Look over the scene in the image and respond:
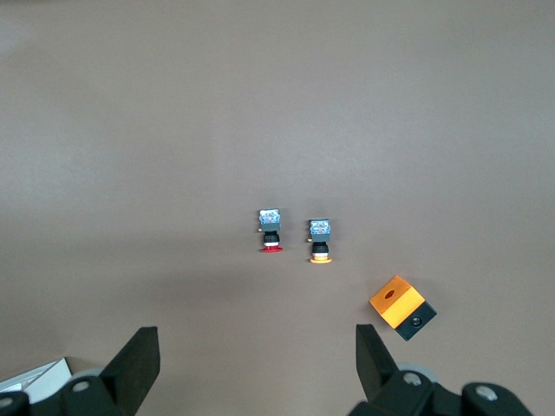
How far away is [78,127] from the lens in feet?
1.974

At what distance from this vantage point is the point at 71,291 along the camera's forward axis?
24.60 inches

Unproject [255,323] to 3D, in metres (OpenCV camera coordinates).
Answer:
(-0.046, 0.216, 0.632)

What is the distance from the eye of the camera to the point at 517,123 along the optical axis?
0.601 metres

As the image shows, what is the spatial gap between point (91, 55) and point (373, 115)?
20.23 inches

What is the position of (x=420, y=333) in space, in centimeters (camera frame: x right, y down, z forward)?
(26.7, 23.5, 63.3)

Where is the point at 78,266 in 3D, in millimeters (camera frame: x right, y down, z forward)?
(-375, 107, 622)

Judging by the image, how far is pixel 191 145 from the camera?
23.81 inches

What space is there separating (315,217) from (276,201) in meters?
0.077

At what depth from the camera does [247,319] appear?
63.1cm

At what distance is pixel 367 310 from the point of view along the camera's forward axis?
0.630 metres

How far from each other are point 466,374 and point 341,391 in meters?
0.244

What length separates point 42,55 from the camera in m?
0.591

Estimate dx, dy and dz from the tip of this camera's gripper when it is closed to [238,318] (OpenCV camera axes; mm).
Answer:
(-67, 146, 467)

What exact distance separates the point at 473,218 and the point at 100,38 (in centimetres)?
74.9

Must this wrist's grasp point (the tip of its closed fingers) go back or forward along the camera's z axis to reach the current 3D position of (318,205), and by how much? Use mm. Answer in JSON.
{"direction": "forward", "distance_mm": 450}

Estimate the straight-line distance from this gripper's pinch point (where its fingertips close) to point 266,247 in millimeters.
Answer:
433

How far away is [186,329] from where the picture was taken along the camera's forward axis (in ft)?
2.075

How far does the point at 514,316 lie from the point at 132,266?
0.727 metres

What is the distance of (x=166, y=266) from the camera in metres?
0.622

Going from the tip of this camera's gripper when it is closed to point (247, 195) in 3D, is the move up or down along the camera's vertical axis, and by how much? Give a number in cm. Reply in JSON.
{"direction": "up", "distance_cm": 8.5}

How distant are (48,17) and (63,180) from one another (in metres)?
0.286
